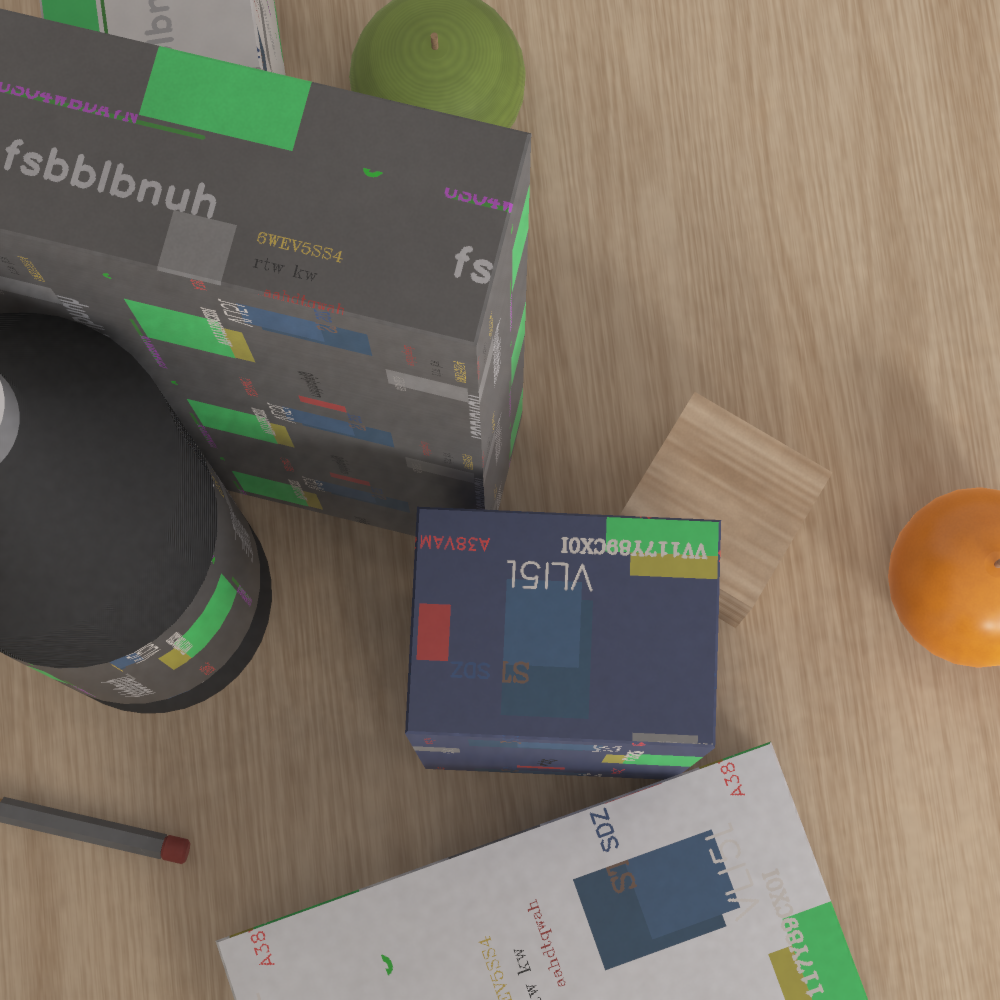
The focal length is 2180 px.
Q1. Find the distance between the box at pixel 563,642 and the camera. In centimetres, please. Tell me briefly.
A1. Roughly 64.0 centimetres from the viewpoint.

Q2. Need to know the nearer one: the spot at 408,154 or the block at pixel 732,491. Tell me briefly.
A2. The spot at 408,154 is the nearer one.

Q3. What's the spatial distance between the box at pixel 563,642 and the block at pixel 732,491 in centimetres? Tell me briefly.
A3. approx 14.2 centimetres

